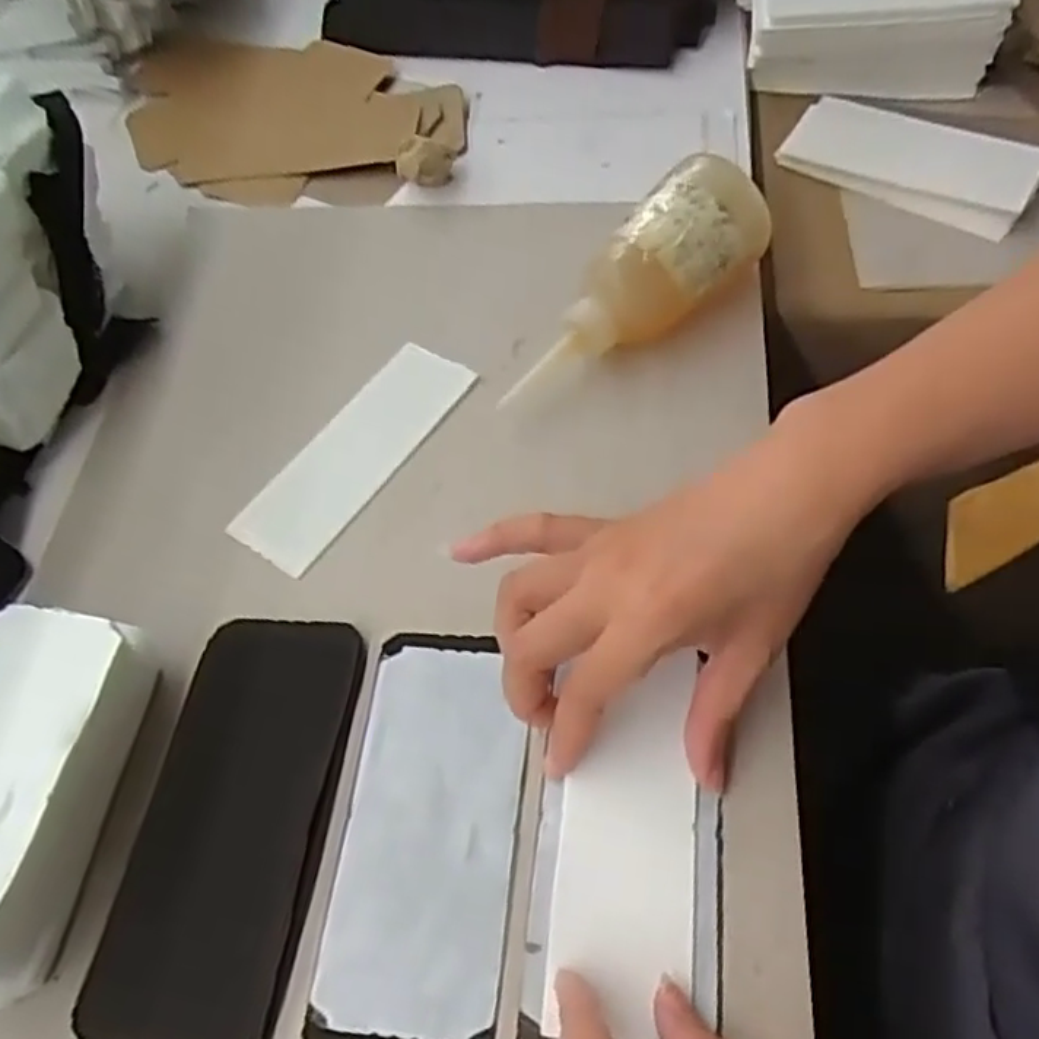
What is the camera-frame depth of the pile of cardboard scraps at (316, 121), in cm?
60.9
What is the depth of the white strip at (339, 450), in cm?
46.3
